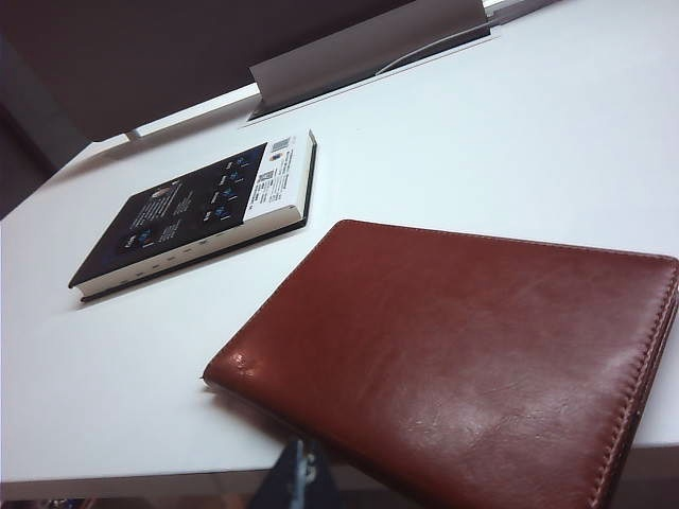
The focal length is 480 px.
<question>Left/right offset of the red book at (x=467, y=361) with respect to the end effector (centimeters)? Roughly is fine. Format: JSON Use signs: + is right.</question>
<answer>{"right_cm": 6}</answer>
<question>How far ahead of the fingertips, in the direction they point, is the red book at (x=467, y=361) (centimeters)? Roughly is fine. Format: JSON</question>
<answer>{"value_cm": 10}</answer>
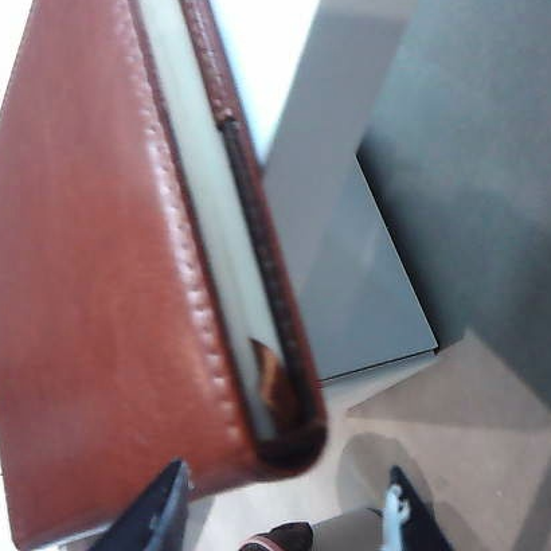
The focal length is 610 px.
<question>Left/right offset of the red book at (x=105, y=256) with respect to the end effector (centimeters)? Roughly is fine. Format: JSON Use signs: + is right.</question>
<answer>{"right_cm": -5}</answer>
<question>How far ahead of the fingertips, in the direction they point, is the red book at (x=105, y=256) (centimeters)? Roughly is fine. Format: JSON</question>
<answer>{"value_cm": 5}</answer>
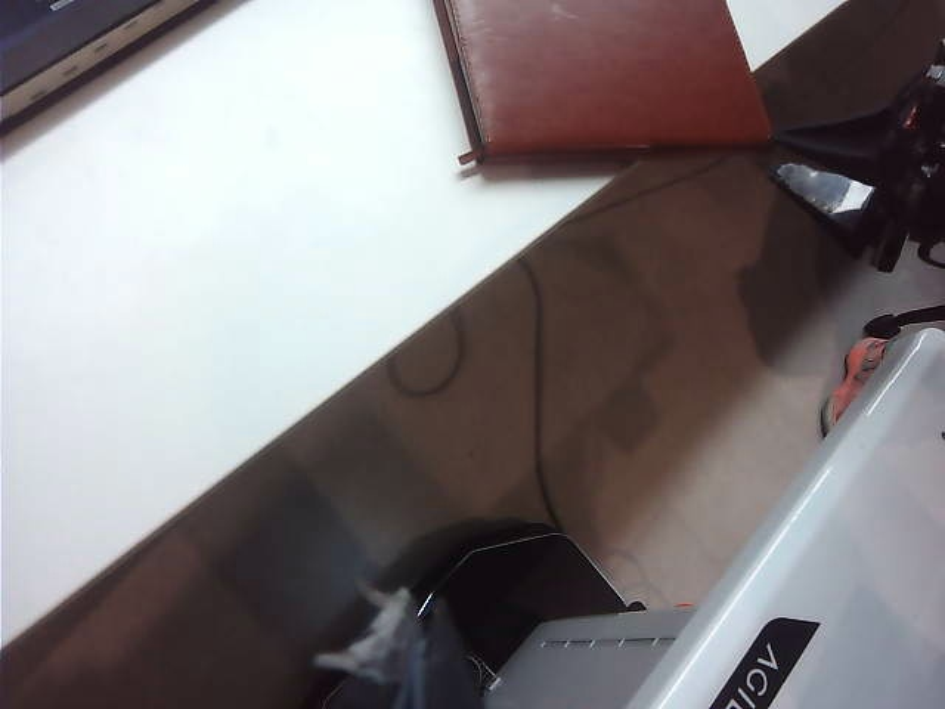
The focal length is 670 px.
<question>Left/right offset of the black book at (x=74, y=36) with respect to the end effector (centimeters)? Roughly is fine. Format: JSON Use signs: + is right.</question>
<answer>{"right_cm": -18}</answer>
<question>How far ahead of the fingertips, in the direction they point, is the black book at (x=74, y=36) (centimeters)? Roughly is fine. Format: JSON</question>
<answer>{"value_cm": 28}</answer>
